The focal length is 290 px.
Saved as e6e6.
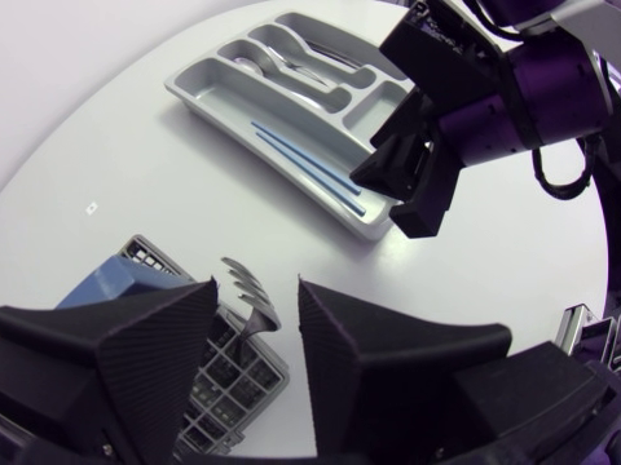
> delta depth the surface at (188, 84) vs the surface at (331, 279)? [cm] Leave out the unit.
7
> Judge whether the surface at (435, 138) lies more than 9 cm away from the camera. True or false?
true
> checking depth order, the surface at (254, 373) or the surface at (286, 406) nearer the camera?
surface at (254, 373)
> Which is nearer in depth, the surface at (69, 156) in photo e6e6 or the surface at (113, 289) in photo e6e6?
surface at (113, 289) in photo e6e6
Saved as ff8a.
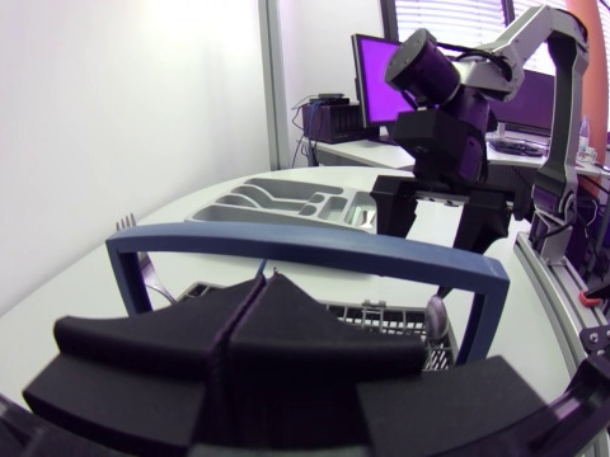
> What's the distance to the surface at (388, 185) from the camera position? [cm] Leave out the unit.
28
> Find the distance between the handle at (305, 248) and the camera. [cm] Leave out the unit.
11
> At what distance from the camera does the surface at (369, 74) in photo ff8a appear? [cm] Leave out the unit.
115
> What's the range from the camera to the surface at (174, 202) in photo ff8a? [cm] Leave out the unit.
78
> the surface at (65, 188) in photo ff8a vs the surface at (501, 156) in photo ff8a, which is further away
surface at (501, 156) in photo ff8a
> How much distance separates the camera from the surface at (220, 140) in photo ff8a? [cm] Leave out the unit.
103
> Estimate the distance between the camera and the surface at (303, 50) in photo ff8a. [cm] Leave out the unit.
194
